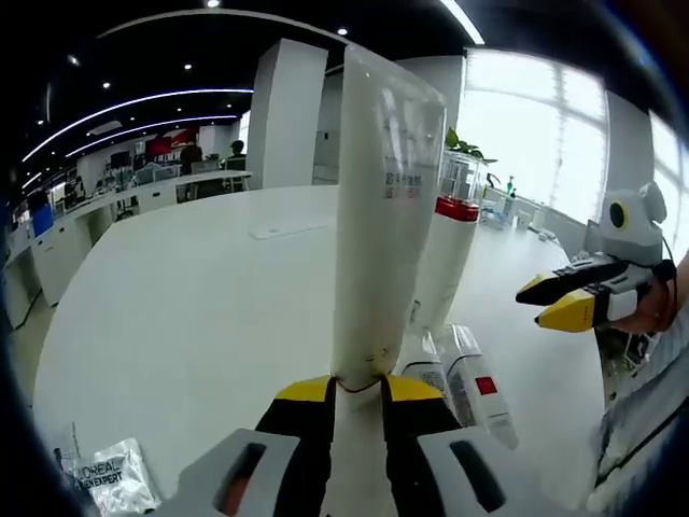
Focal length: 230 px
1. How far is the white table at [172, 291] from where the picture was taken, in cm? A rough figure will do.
22 cm
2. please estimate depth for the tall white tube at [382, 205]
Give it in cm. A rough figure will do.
8 cm
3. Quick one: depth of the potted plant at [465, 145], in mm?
831 mm
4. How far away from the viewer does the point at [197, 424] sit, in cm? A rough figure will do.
10 cm
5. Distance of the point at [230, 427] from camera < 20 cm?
Yes
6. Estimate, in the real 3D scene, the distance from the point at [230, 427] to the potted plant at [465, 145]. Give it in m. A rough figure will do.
1.15 m
